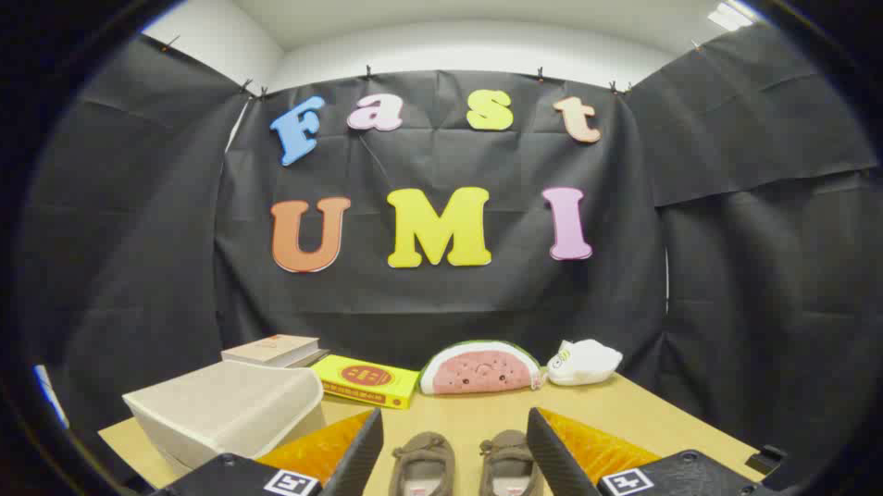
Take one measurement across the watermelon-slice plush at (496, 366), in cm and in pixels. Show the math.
Physical span ≈ 28.3 cm
Opposite edges: (424, 370), (538, 364)
Span in pixels = sqrt((538 - 424)^2 + (370 - 364)^2) = 114 px
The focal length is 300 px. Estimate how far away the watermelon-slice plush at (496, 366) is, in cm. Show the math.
Depth = focal length * physical span / span in pixels = 300 * 28.3 / 114 = 74.5 cm
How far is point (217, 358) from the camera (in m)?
0.830
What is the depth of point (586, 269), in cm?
104.9
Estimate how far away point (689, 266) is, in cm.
88.7
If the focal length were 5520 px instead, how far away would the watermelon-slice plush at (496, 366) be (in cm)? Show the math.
Depth = focal length * physical span / span in pixels = 5520 * 28.3 / 114 = 1370.3 cm
